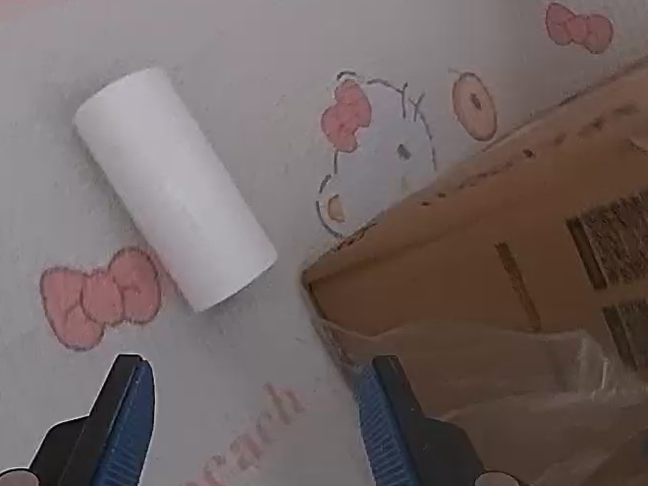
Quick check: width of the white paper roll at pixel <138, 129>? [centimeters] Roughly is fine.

4cm

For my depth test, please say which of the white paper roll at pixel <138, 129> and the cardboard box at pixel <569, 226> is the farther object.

the white paper roll

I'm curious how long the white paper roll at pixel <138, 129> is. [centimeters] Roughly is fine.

10cm

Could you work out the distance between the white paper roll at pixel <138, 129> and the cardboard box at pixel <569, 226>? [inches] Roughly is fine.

7in

